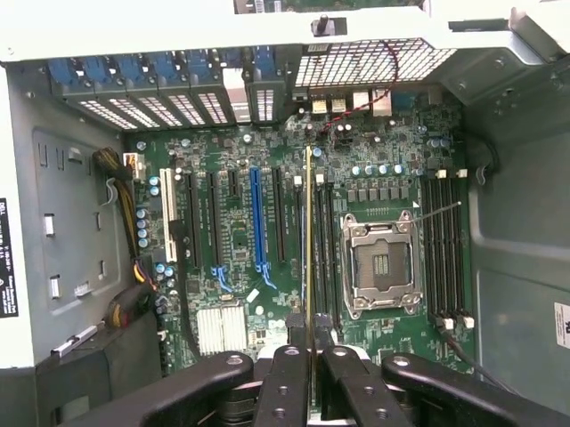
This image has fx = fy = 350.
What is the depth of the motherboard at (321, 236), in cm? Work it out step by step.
Physical span: about 31.6 cm
Opposite edges: (139, 245), (467, 230)
Span in the image = sqrt((467 - 139)^2 + (245 - 230)^2) = 328 px
Distance from the camera = focal length * physical span / span in the image = 350 * 31.6 / 328 = 33.7 cm
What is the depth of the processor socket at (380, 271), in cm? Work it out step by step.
Physical span: about 8.3 cm
Opposite edges: (378, 222), (383, 308)
Span in the image = sqrt((383 - 378)^2 + (308 - 222)^2) = 86 px
Distance from the camera = focal length * physical span / span in the image = 350 * 8.3 / 86 = 33.8 cm
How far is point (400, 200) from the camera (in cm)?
34.1
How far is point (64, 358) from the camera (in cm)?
20.6
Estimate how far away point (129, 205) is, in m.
0.316
